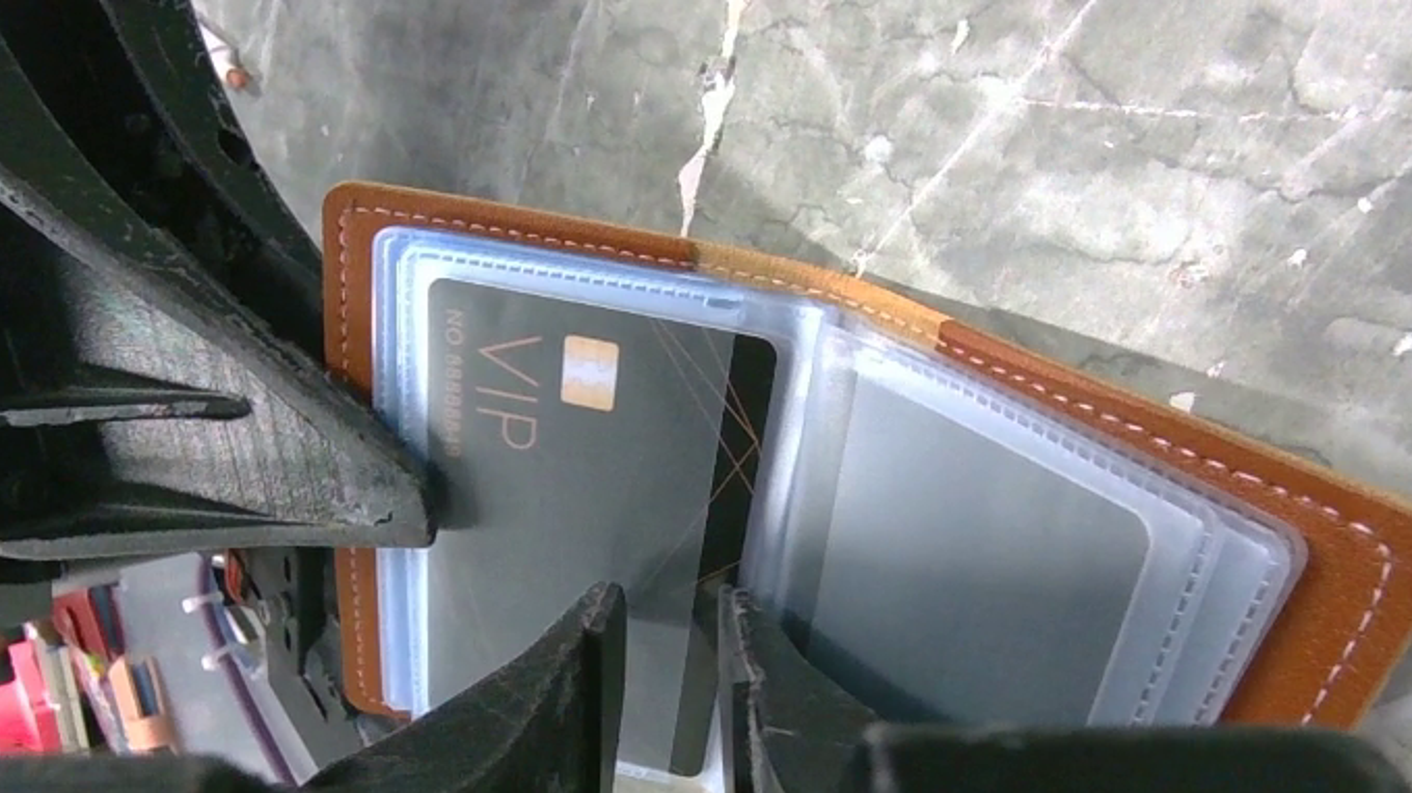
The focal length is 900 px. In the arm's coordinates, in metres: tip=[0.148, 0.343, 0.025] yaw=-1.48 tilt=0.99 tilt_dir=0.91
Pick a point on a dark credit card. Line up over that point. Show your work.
Dark credit card: pixel (594, 403)
Spot straight below the gripper: (671, 606)
Error right in the picture ≈ -0.006 m
Error up in the picture ≈ 0.035 m
Picture right, in the arm's axes = (cos(yaw), sin(yaw)) = (cos(-1.48), sin(-1.48)) = (0.091, -0.996)
Picture up, in the arm's axes = (-sin(yaw), cos(yaw)) = (0.996, 0.091)
Move = error right × picture right + error up × picture up = -0.006 × (0.091, -0.996) + 0.035 × (0.996, 0.091) = (0.034, 0.009) m
Target = tip + move = (0.148, 0.343) + (0.034, 0.009) = (0.182, 0.352) m
Distance to move = √(0.034² + 0.009²) = 0.035 m
Already lined up (within 0.02 m)? 0.035 ≥ 0.02, so no
